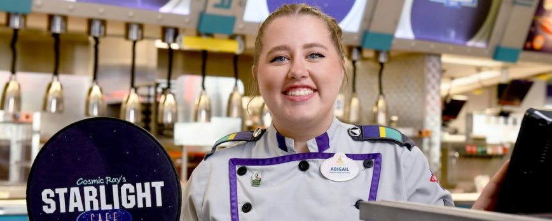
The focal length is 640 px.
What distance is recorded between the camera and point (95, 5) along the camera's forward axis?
3.33 m

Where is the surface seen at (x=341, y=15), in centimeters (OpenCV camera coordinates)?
(39, -57, 385)

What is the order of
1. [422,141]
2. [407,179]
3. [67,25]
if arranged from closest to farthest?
[407,179] < [67,25] < [422,141]

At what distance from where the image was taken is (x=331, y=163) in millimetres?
1502

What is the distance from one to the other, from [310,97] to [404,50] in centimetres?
281

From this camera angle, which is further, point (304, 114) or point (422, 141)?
point (422, 141)

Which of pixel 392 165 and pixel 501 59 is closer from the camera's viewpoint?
pixel 392 165

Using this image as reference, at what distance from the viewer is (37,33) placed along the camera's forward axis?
6.79 metres

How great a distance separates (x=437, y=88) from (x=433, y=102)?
4.0 inches

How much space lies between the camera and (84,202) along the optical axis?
4.14ft

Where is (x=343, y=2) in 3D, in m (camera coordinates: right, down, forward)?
(0.40, -0.65, 3.82)

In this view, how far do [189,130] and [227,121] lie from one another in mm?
277

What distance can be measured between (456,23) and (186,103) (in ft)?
6.51

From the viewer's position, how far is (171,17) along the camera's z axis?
348 centimetres

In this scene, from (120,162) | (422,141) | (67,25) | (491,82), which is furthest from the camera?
(491,82)

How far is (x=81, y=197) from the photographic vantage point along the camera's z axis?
4.13 ft

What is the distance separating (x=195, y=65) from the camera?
696 centimetres

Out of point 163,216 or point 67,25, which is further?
point 67,25

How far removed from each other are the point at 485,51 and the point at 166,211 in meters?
3.50

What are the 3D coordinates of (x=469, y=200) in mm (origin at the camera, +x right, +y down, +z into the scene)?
(1168, 545, 3824)

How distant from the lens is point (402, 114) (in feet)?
14.7

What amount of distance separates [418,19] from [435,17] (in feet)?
0.45

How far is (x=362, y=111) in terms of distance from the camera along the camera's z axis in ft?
15.3
